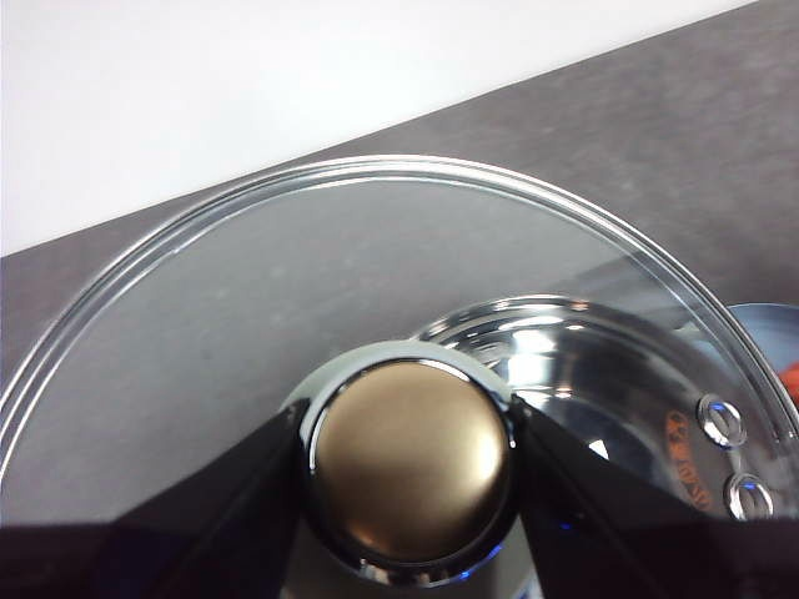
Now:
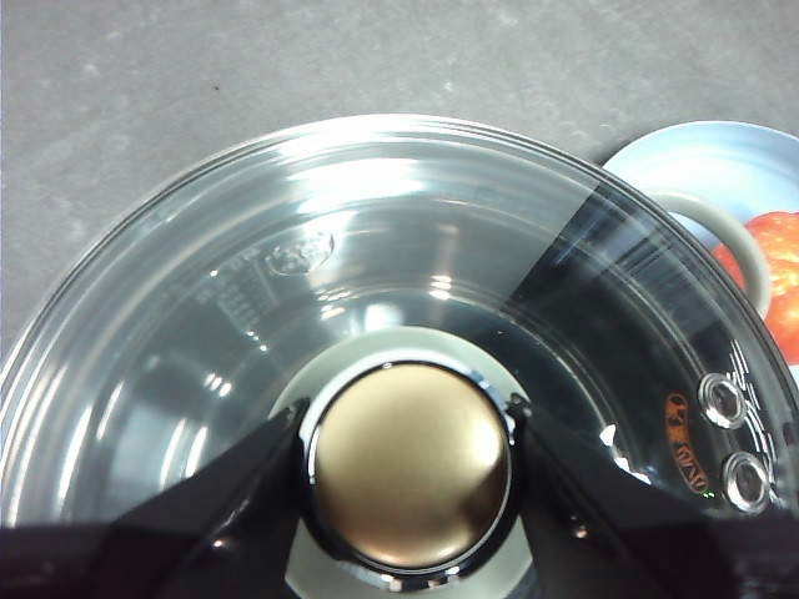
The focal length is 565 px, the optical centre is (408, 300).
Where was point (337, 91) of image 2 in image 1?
[511, 279]
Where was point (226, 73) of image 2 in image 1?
[440, 267]
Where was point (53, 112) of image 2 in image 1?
[336, 286]
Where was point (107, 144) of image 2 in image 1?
[367, 304]
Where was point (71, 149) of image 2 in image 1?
[345, 306]
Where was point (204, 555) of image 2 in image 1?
on the gripper
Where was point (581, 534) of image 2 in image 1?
on the gripper
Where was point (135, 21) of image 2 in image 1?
[387, 237]
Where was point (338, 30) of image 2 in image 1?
[513, 244]
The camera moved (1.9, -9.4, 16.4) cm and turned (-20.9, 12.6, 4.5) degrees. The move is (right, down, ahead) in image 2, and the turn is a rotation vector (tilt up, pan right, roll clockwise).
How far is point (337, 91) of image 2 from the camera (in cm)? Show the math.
Match in image 1: (511, 279)
Lens distortion: small
Without the rotation = (511, 279) rotated by (20.9, -12.6, -4.5) degrees = (377, 58)
Shift in x = 377 - 337 = 40 px
Pixels from centre = 377 - 408 = -31 px
Depth = (focal length × move right - pixels from centre × move ahead) / shift = (565 × 1.9 - (-31) × 16.4) / 40 = (1073.5 - (-508.4)) / 40 = 1581.9 / 40 = 39.5 cm
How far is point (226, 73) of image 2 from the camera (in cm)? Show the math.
Match in image 1: (440, 267)
Lens distortion: small
Without the rotation = (440, 267) rotated by (20.9, -12.6, -4.5) degrees = (299, 45)
Shift in x = 299 - 226 = 73 px
Pixels from centre = 299 - 408 = -109 px
Depth = (focal length × move right - pixels from centre × move ahead) / shift = (565 × 1.9 - (-109) × 16.4) / 73 = (1073.5 - (-1787.6)) / 73 = 2861.1 / 73 = 39.2 cm
